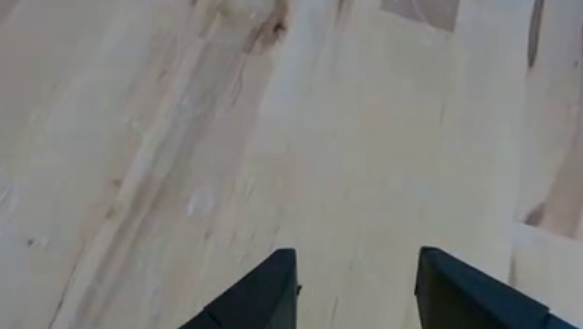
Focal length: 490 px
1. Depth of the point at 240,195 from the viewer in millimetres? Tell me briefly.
Estimated at 216 mm.
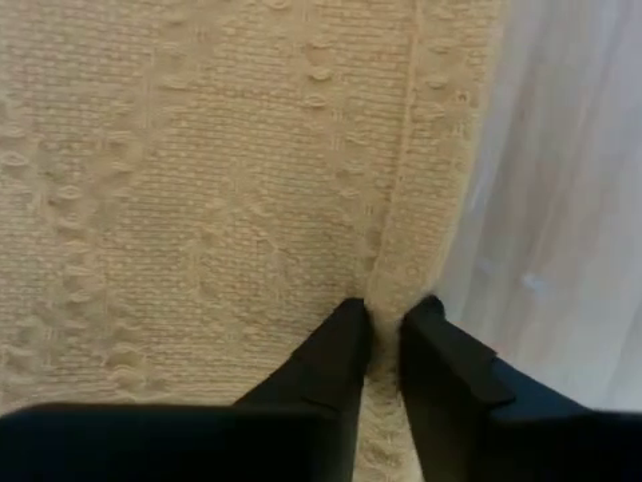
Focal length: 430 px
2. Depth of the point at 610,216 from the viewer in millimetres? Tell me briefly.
Estimated at 90 mm.
